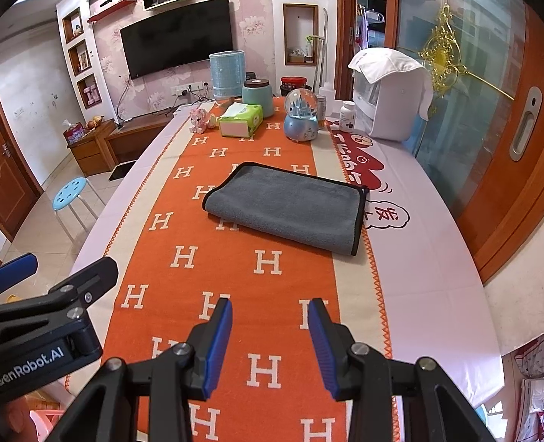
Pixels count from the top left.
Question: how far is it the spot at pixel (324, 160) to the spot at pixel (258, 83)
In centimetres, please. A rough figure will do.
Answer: Around 38 centimetres.

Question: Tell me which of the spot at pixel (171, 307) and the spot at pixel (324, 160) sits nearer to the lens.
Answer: The closer one is the spot at pixel (171, 307).

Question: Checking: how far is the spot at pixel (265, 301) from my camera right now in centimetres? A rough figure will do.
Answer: It's about 34 centimetres away.

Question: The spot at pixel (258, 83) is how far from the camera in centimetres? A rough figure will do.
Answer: Maybe 70 centimetres.

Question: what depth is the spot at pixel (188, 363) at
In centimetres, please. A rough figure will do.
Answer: Estimated at 7 centimetres.

